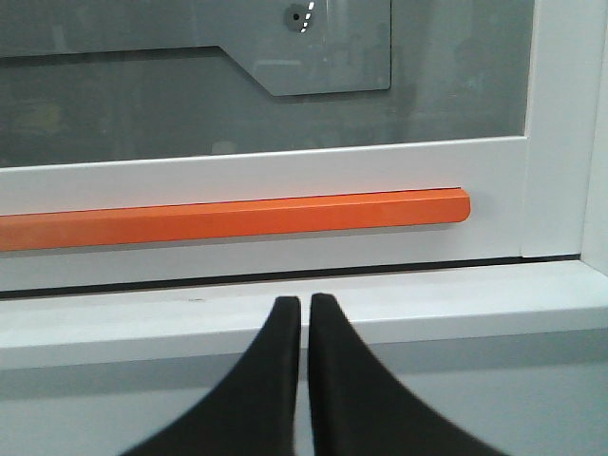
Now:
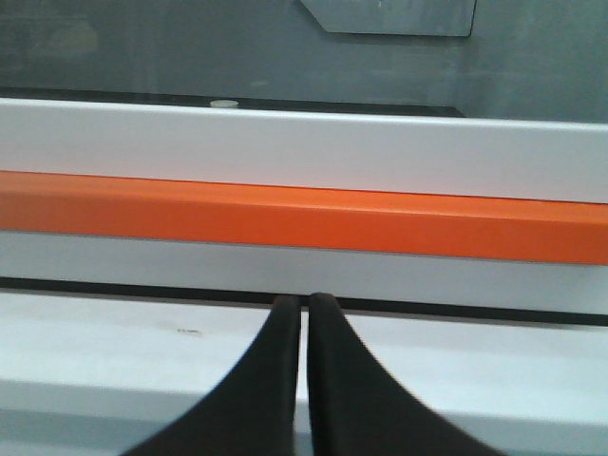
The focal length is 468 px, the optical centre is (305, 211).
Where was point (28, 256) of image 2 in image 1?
[53, 270]
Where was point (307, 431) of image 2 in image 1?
hidden
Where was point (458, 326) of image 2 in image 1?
[355, 280]
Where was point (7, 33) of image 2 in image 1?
out of view
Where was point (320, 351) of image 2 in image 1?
on the gripper
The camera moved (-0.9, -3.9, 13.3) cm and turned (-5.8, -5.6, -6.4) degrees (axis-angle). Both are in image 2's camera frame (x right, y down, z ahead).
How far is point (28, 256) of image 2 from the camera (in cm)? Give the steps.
In image 1: (53, 270)
Lens distortion: small
With the camera's turn undone = (53, 270) rotated by (5.8, 5.6, 6.4) degrees = (108, 196)
Disparity in x = 108 - 28 = 80 px
Pixels from centre = 108 - 305 = -197 px
Depth = (focal length * move right - pixels from centre * move ahead) / disparity = (468 * (-0.9) - (-197) * 13.3) / 80 = (-421.2 - (-2620.1)) / 80 = 2198.9 / 80 = 27.5 cm
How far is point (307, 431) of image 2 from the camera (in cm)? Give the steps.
In image 1: hidden, so can't triangulate
Depth by eye ~ 22.8 cm
